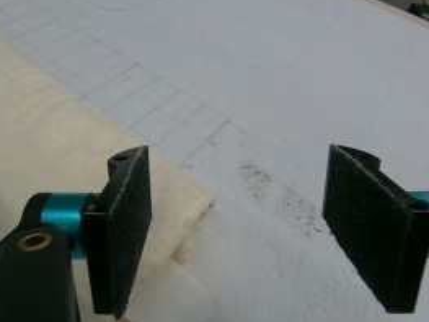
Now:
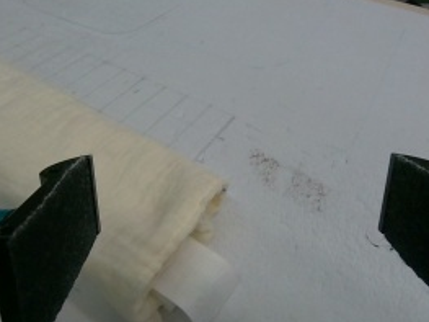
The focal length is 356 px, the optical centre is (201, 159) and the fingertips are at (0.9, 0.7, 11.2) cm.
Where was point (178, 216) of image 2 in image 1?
[158, 237]
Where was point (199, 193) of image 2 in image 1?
[185, 211]
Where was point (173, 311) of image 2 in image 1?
out of view
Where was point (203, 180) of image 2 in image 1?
[189, 195]
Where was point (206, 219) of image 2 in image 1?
[188, 238]
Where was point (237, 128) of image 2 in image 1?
[230, 133]
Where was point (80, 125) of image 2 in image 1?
[60, 113]
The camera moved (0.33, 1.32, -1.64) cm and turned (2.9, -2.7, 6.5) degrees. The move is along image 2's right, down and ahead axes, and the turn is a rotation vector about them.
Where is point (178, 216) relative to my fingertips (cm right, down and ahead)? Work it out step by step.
Match in image 1: (158, 237)
Lens distortion: small
With the camera's turn undone = (158, 237) rotated by (-2.9, 2.7, -6.5) degrees = (185, 259)
Disparity in y = 259 - 216 = 43 px
Pixels from centre = 259 - 159 = 100 px
Depth = (focal length * move down - pixels from centre * move ahead) / disparity = (356 * 1.32 - 100 * (-1.64)) / 43 = (469.92 - (-164)) / 43 = 633.92 / 43 = 14.7 cm
Right of the camera = (x - centre x) * depth / focal length = (178 - 201) * 14.7 / 356 = -0.9 cm
Down from the camera = (y - centre y) * depth / focal length = (216 - 159) * 14.7 / 356 = 2.4 cm
Offset = (right, down, depth) - fingertips = (-0.9, 2.4, 14.7) - (0.9, 0.7, 11.2) = (-1.8, 1.7, 3.5) cm
Between the fingers? no
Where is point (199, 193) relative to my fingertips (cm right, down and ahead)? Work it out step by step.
Match in image 1: (185, 211)
Lens distortion: small
With the camera's turn undone = (185, 211) rotated by (-2.9, 2.7, -6.5) degrees = (209, 230)
Disparity in y = 230 - 193 = 37 px
Pixels from centre = 230 - 159 = 71 px
Depth = (focal length * move down - pixels from centre * move ahead) / disparity = (356 * 1.32 - 71 * (-1.64)) / 37 = (469.92 - (-116.44)) / 37 = 586.36 / 37 = 15.8 cm
Right of the camera = (x - centre x) * depth / focal length = (199 - 201) * 15.8 / 356 = -0.1 cm
Down from the camera = (y - centre y) * depth / focal length = (193 - 159) * 15.8 / 356 = 1.5 cm
Offset = (right, down, depth) - fingertips = (-0.1, 1.5, 15.8) - (0.9, 0.7, 11.2) = (-1.0, 0.8, 4.6) cm
Between the fingers? no
